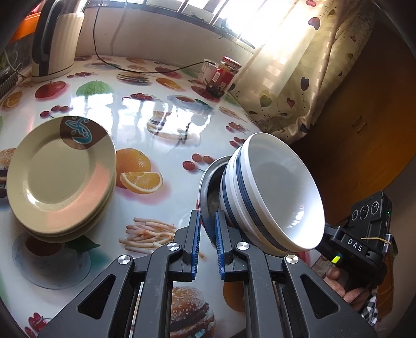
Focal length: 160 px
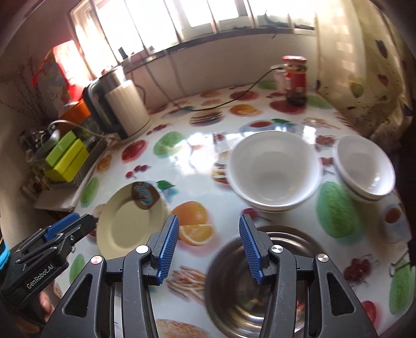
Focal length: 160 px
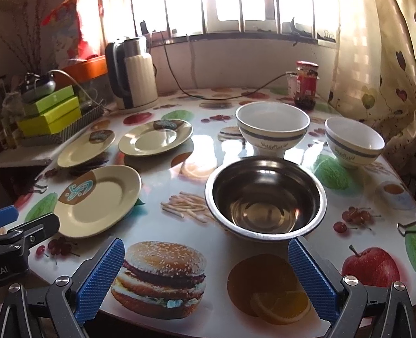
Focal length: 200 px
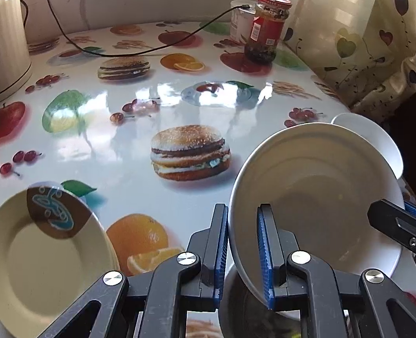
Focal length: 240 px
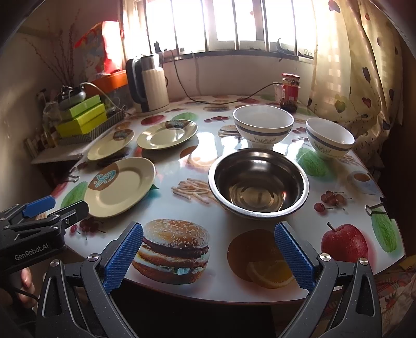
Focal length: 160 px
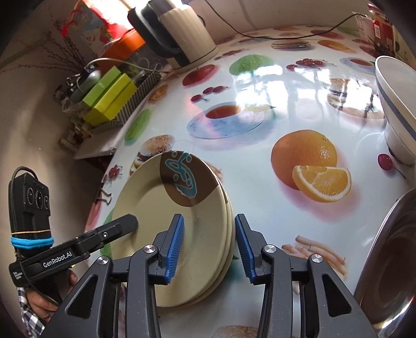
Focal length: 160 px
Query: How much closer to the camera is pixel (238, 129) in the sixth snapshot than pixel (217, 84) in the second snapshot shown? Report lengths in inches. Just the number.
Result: 14.5
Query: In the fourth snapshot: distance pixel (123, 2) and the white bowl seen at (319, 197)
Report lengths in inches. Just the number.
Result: 22.8
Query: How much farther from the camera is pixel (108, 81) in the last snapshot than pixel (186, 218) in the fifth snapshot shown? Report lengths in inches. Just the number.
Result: 6.2
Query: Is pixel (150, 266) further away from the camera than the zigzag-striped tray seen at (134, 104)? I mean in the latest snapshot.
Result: No.
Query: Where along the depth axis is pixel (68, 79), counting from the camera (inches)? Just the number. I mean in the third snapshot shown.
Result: 21.3
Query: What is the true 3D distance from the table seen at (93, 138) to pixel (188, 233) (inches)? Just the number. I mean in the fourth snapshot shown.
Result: 6.6
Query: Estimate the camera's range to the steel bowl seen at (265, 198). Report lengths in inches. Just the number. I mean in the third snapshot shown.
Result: 9.2
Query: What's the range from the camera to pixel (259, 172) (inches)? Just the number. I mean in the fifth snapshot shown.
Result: 9.1
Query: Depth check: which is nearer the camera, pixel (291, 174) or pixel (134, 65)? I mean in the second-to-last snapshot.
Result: pixel (291, 174)
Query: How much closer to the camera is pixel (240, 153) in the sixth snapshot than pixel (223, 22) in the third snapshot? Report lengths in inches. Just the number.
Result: 19.3
